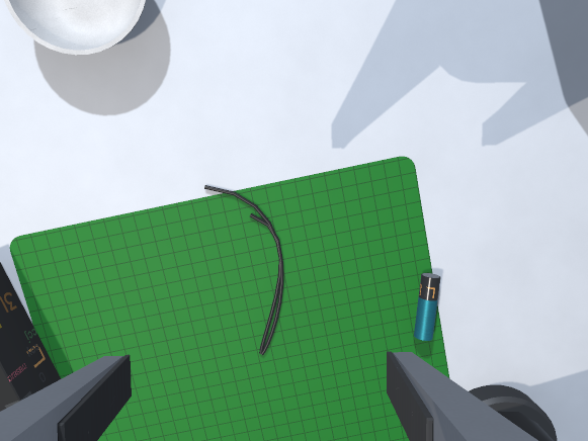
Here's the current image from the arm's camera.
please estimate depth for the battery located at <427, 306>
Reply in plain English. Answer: Maybe 33.3 centimetres.
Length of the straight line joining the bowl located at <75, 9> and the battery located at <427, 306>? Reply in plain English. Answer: Roughly 33.1 centimetres in a straight line.
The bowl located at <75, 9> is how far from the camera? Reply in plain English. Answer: Maybe 30.4 centimetres.
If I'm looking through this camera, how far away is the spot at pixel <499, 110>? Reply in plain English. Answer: About 32.7 centimetres from the camera.
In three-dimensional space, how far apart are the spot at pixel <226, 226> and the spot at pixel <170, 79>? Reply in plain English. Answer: About 11.4 centimetres.
